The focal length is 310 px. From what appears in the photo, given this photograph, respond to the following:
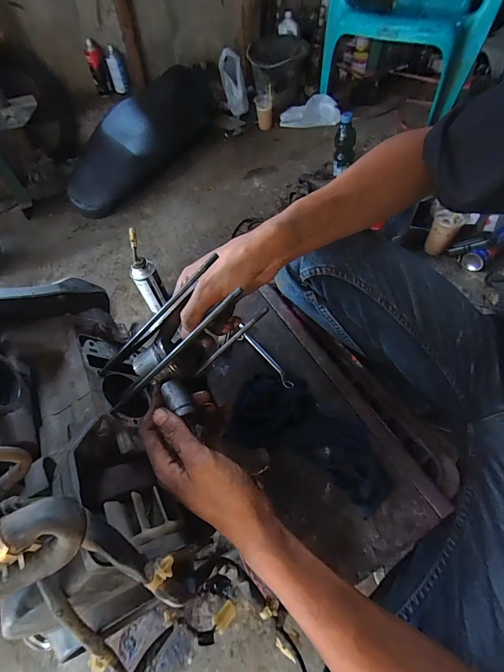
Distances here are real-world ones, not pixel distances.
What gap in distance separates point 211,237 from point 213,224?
0.184 ft

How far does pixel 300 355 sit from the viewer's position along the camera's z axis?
460 mm

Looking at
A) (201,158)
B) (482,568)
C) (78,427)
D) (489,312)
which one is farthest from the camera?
(201,158)

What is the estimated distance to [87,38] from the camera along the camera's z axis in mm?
1225

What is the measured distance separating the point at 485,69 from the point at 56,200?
2078 mm

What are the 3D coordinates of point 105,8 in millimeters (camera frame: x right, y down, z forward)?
(-584, -1304, 1191)

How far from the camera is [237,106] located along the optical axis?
1.458 metres

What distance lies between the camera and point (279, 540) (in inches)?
9.71

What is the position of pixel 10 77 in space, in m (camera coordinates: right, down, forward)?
(-0.934, -1.000, 1.149)

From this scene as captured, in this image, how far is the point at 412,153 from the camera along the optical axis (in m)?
0.345

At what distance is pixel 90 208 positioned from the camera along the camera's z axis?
3.794 feet

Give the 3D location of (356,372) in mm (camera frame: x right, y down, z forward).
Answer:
(154, 53, 464)

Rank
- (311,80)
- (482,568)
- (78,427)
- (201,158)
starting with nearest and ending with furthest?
1. (78,427)
2. (482,568)
3. (201,158)
4. (311,80)

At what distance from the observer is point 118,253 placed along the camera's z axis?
1085 millimetres

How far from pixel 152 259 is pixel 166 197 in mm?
336

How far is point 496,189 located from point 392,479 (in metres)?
0.324

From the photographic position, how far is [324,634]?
21.6 cm

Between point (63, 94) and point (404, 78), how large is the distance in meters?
1.494

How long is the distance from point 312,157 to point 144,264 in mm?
844

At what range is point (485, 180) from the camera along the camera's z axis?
0.311 metres

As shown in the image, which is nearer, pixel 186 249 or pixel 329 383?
pixel 329 383

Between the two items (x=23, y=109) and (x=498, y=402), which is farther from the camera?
(x=23, y=109)
